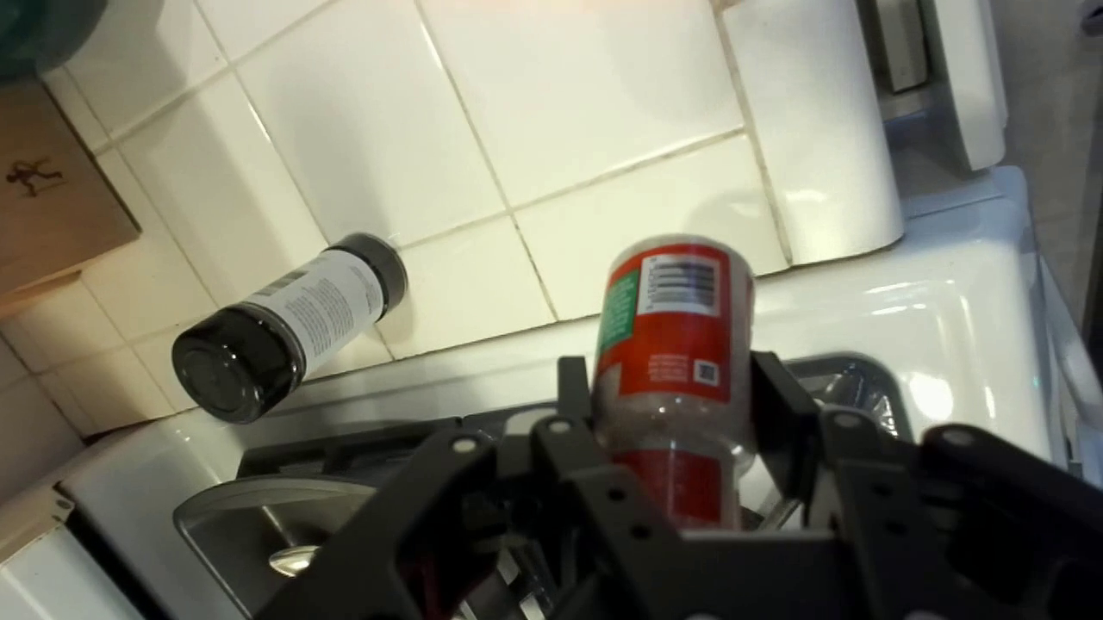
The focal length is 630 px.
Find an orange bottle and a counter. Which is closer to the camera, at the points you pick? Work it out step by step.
Orange bottle: at (675, 344), depth ≈ 14.6 cm
Counter: at (586, 96), depth ≈ 26.0 cm
Comparison: 14.6 < 26.0
Answer: orange bottle
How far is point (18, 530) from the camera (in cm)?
39.9
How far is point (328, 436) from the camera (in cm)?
44.1
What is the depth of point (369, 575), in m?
0.085
